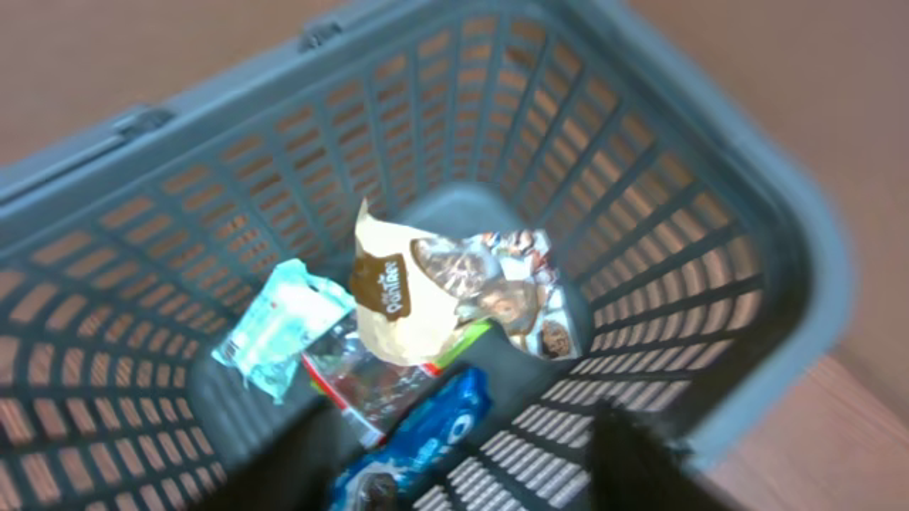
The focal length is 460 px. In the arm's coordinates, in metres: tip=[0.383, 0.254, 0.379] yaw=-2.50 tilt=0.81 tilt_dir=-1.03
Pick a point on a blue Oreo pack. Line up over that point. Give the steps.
Blue Oreo pack: at (446, 416)
Spot straight below the gripper: (411, 422)
Offset right in the picture ≈ 0.030 m
Offset up in the picture ≈ 0.005 m
Picture right, in the arm's axes = (cos(yaw), sin(yaw)) = (cos(-2.50), sin(-2.50)) = (-0.801, -0.598)
Picture up, in the arm's axes = (-sin(yaw), cos(yaw)) = (0.598, -0.801)
Move = offset right · picture right + offset up · picture up = 0.030 · (-0.801, -0.598) + 0.005 · (0.598, -0.801) = (-0.021, -0.022) m
Target = tip + move = (0.383, 0.254) + (-0.021, -0.022) = (0.362, 0.232) m
Distance to move = √((-0.021)² + (-0.022)²) = 0.030 m
Lined up before the move (within 0.02 m)? 0.030 ≥ 0.02, so no
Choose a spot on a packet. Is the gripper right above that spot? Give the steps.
Packet: at (301, 304)
Spot straight below the gripper: (411, 422)
Offset right in the picture ≈ -0.102 m
Offset up in the picture ≈ 0.097 m
Picture right, in the arm's axes = (cos(yaw), sin(yaw)) = (cos(-2.50), sin(-2.50)) = (-0.801, -0.598)
Picture up, in the arm's axes = (-sin(yaw), cos(yaw)) = (0.598, -0.801)
Move = offset right · picture right + offset up · picture up = -0.102 · (-0.801, -0.598) + 0.097 · (0.598, -0.801) = (0.140, -0.017) m
Target = tip + move = (0.383, 0.254) + (0.140, -0.017) = (0.523, 0.237) m
Distance to move = √(0.140² + (-0.017)²) = 0.141 m
Lined up (within 0.02 m)? 0.141 ≥ 0.02, so no
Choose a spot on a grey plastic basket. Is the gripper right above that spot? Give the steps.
Grey plastic basket: at (493, 114)
Spot straight below the gripper: (411, 422)
Offset right in the picture ≈ 0.056 m
Offset up in the picture ≈ 0.248 m
Picture right, in the arm's axes = (cos(yaw), sin(yaw)) = (cos(-2.50), sin(-2.50)) = (-0.801, -0.598)
Picture up, in the arm's axes = (-sin(yaw), cos(yaw)) = (0.598, -0.801)
Move = offset right · picture right + offset up · picture up = 0.056 · (-0.801, -0.598) + 0.248 · (0.598, -0.801) = (0.103, -0.232) m
Target = tip + move = (0.383, 0.254) + (0.103, -0.232) = (0.486, 0.022) m
Distance to move = √(0.103² + (-0.232)²) = 0.254 m
Lined up (within 0.02 m)? 0.254 ≥ 0.02, so no
